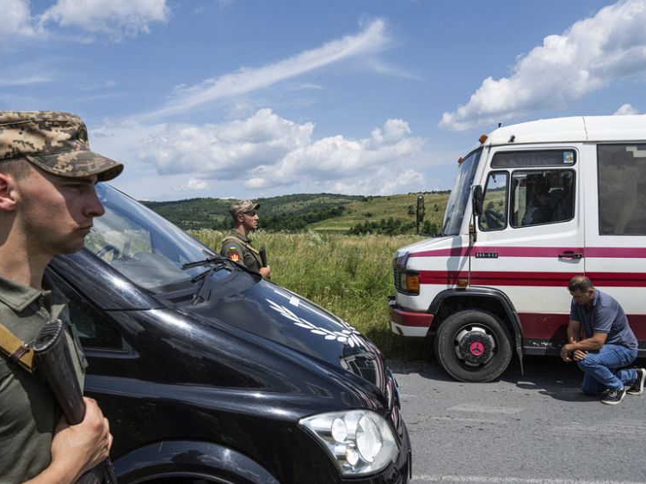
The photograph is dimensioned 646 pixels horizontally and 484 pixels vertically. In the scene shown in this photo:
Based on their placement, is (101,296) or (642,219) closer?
(101,296)

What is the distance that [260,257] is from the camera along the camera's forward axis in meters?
6.86

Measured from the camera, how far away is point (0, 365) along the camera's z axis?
3.94 ft

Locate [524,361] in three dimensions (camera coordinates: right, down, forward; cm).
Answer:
(256, 152, 784)

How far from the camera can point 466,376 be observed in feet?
22.3

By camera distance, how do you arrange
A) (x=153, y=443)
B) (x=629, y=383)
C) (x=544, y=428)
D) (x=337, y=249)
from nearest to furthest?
(x=153, y=443) → (x=544, y=428) → (x=629, y=383) → (x=337, y=249)

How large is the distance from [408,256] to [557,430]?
2382 mm

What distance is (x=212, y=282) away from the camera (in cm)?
295

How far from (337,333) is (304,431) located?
90cm

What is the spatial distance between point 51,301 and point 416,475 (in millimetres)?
3551

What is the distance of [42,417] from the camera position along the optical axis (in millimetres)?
1295

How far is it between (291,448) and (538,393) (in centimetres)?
491

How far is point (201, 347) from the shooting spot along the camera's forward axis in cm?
230

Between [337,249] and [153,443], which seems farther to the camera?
[337,249]

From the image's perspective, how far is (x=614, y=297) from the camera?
256 inches

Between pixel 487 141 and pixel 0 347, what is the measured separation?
6.35 metres

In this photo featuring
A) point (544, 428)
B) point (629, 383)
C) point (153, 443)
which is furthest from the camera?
point (629, 383)

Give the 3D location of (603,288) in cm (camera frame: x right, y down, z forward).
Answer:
(294, 49, 651)

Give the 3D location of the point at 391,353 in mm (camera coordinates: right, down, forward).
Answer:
(881, 1440, 7830)

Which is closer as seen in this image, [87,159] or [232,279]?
[87,159]

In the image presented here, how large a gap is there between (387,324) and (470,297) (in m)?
2.27

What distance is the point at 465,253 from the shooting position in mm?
6670

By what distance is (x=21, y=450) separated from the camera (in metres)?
1.27
